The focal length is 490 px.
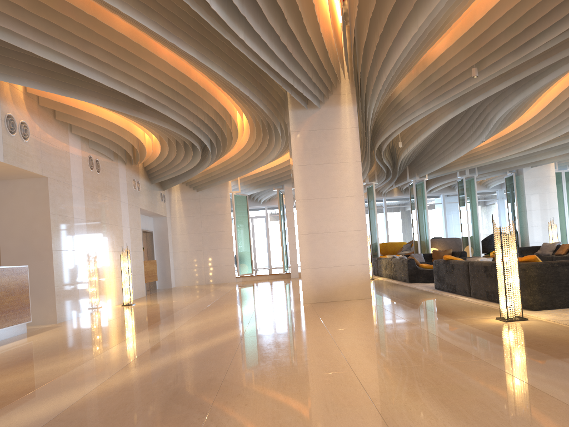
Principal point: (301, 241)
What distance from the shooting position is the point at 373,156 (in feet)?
58.0

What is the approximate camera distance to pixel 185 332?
646 cm

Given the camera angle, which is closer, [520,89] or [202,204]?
[520,89]

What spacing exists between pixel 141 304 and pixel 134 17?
767 centimetres

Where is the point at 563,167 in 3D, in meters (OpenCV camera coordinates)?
(10.48, -2.97, 19.69)

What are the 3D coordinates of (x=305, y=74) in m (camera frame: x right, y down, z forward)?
(0.07, -2.69, 7.91)

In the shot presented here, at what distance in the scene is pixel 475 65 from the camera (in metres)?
7.92

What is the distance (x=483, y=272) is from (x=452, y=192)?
1999 centimetres

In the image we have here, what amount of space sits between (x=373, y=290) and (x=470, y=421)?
318 inches

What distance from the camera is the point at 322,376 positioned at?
366 cm

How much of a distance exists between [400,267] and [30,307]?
26.5 ft

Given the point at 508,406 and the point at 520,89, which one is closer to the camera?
the point at 508,406

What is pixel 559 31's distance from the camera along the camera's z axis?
6394mm

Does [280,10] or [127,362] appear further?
[280,10]

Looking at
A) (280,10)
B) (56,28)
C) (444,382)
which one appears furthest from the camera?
(280,10)

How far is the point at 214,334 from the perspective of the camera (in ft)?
19.8

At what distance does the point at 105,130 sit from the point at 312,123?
15.9ft

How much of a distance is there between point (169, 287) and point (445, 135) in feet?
35.3

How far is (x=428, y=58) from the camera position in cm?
834

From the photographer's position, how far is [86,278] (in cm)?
1018

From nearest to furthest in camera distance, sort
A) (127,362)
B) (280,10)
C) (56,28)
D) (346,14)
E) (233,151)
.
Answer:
(127,362)
(56,28)
(280,10)
(346,14)
(233,151)

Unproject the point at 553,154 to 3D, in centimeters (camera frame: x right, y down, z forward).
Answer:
(845, -292, 1655)

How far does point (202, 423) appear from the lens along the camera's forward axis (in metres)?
2.80
